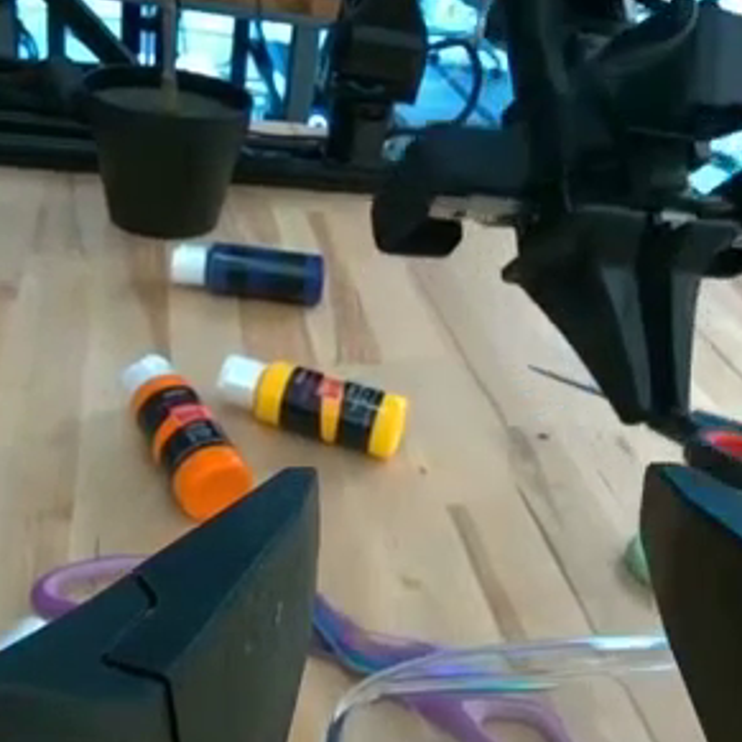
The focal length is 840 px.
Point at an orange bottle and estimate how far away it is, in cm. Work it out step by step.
Location: (189, 447)
Edges: (153, 453), (210, 414)
Size in pixels = sqrt((210 - 153)**2 + (453 - 414)**2) = 69 px
Actual size ~ 3.1 cm
Distance = focal length * actual size / size in pixels = 840 * 3.1 / 69 = 37.7 cm
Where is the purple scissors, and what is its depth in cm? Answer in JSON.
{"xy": [360, 651], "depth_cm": 33.5}
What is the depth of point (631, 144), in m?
0.311
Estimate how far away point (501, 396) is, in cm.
52.0
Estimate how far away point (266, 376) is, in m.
0.440
